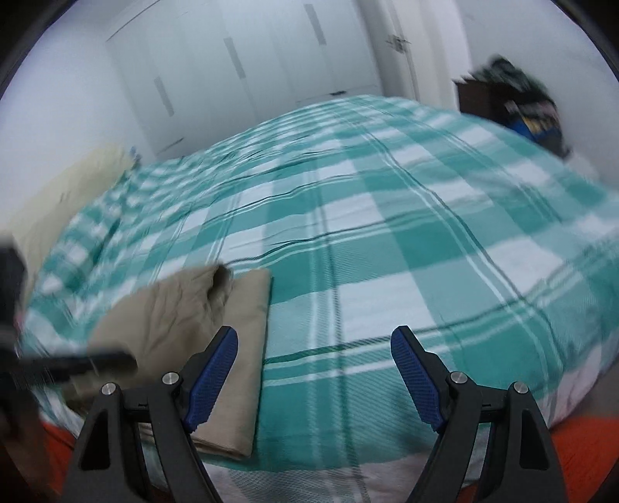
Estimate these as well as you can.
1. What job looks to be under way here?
A khaki garment seems to be being folded on the bed.
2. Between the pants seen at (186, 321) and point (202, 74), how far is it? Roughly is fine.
about 237cm
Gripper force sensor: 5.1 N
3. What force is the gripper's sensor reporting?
The gripper's force sensor reads 5.1 N.
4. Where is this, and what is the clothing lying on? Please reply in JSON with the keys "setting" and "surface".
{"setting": "bedroom", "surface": "bed with a green and white checked cover"}
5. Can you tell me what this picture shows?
A gripper with two blue-padded fingers is held over a bed with a green and white checked cover, where a piece of khaki clothing lies partly folded near the left finger.
